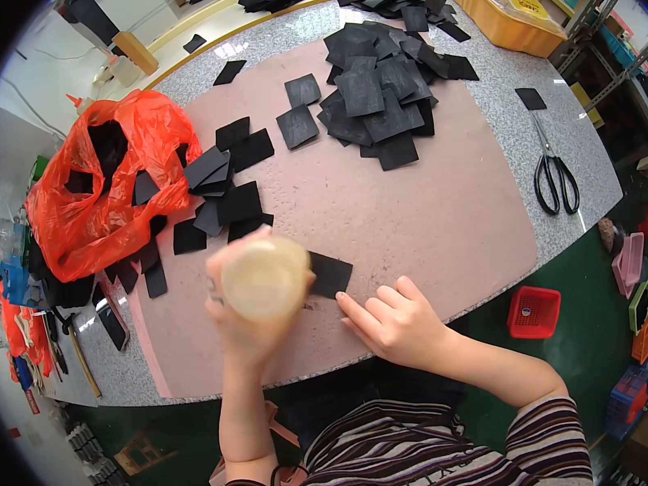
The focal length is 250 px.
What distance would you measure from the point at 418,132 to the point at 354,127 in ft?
0.30

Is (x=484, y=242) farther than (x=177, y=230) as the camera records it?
No

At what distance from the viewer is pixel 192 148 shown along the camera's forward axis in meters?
0.35

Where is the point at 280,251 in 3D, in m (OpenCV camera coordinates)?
(-0.033, 0.007, 0.188)

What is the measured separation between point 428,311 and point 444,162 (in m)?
0.20

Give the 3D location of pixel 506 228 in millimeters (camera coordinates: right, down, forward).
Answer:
(259, -22, 288)

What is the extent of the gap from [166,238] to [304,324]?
26.3cm

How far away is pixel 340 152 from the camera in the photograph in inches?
12.93

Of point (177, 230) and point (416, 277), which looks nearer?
point (416, 277)

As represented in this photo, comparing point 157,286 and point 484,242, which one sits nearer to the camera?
point 484,242

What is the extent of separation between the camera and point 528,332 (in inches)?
30.92

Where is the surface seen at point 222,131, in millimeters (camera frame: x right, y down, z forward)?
(-172, -183, 360)

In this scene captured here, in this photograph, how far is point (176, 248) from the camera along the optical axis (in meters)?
0.35

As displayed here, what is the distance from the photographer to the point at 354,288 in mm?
308

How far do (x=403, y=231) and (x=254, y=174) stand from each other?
0.724 feet

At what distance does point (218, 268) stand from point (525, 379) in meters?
0.36

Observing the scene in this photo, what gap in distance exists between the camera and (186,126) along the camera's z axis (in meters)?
0.34

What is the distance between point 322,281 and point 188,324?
227 mm

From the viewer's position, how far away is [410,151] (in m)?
0.30

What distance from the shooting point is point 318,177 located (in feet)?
1.08

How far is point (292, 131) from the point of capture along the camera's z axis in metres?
0.34
